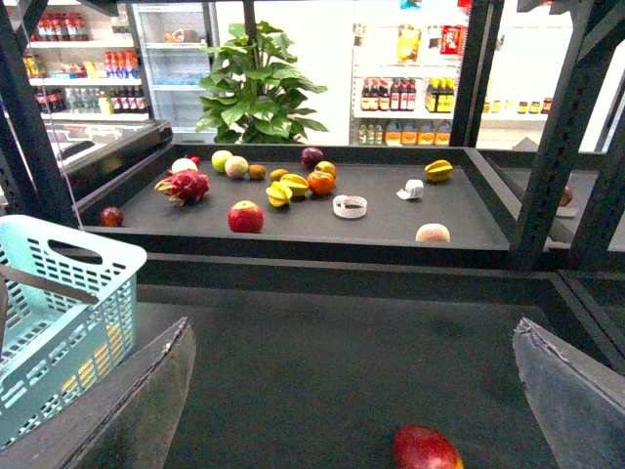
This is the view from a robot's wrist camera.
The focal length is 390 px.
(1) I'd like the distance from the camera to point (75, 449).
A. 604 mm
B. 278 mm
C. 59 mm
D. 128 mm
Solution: C
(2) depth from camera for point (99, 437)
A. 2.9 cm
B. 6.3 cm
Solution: B
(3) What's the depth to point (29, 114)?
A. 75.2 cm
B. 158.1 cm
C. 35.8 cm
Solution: A
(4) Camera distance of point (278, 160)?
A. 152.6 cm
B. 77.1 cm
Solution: A
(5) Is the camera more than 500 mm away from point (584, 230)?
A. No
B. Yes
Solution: B
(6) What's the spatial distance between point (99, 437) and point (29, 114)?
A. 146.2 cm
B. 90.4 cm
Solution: B
